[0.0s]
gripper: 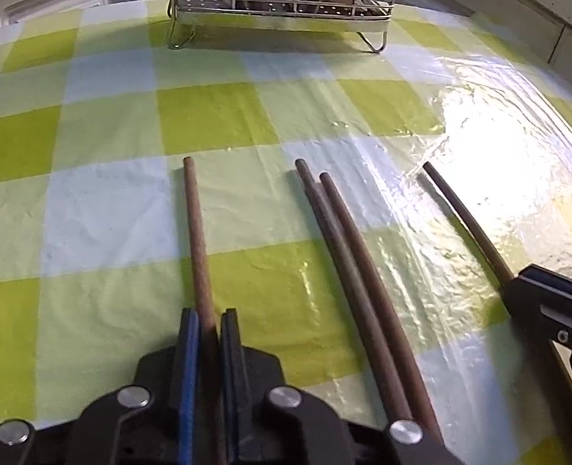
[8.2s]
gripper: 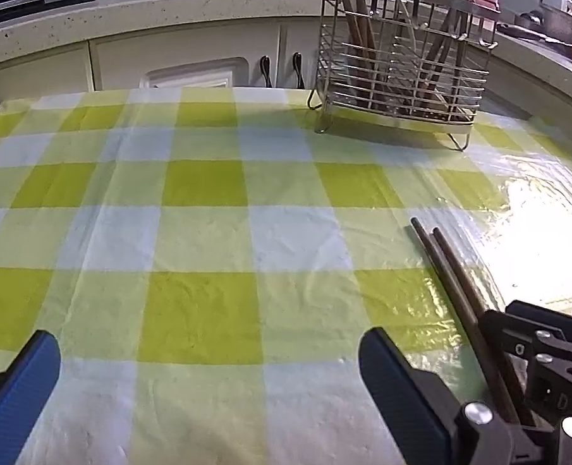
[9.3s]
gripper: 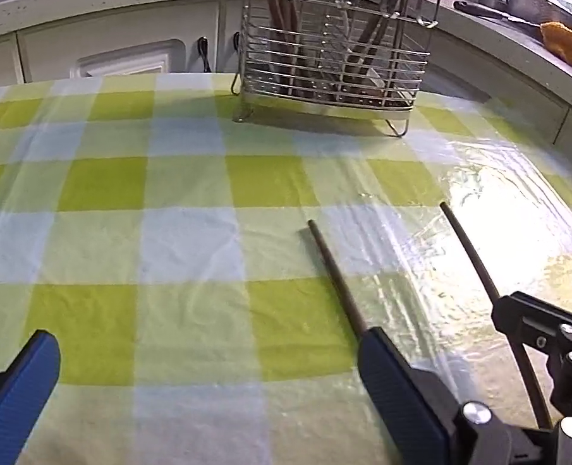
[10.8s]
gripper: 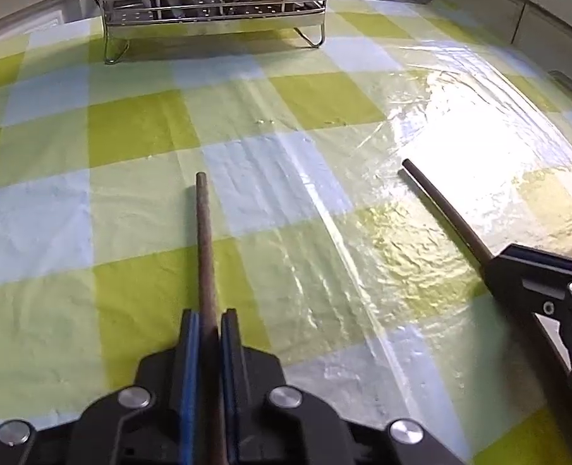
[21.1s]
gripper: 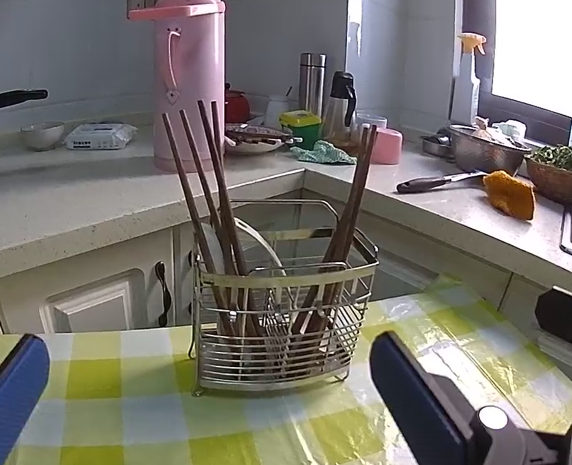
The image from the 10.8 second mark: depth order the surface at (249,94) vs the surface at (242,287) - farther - The surface at (249,94).
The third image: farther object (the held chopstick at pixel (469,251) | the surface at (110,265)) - The held chopstick at pixel (469,251).
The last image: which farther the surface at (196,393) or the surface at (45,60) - The surface at (45,60).
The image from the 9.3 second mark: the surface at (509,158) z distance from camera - 37.9 centimeters.
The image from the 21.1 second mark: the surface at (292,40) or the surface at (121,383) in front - The surface at (121,383).
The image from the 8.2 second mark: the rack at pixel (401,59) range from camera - 31.7 centimeters.
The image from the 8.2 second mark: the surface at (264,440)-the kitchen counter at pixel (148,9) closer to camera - The surface at (264,440).
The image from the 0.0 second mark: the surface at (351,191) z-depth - 18.0 centimeters.
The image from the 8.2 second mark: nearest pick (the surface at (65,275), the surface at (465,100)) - The surface at (65,275).
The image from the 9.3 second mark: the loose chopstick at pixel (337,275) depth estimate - 21.7 centimeters.
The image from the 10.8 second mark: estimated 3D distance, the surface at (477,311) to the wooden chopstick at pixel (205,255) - 11.6 centimeters.
